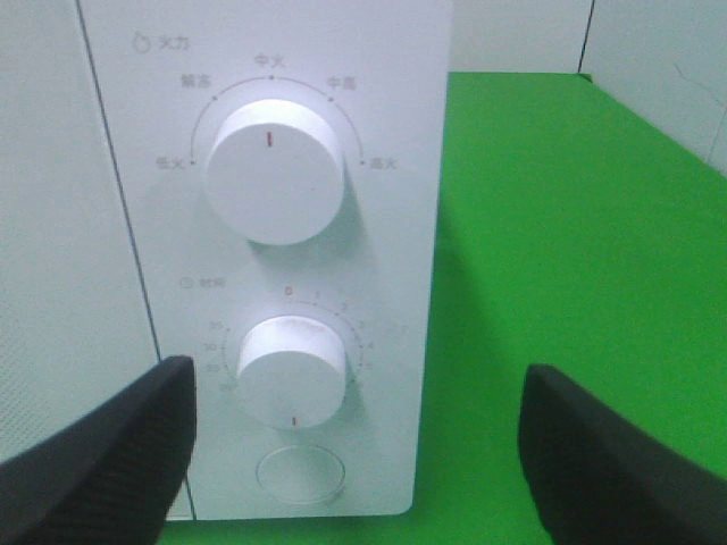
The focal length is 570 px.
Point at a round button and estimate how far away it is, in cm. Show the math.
Position in the image: (300, 475)
Edge pixels: (256, 475), (344, 475)
Size in the image = 344 − 256 = 88 px
True size ≈ 3.7 cm
Distance from the camera = focal length × true size ÷ size in the image = 570 × 3.7 ÷ 88 = 24.0 cm
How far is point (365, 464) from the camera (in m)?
0.237
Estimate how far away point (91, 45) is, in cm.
14.6
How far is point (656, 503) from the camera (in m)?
0.075
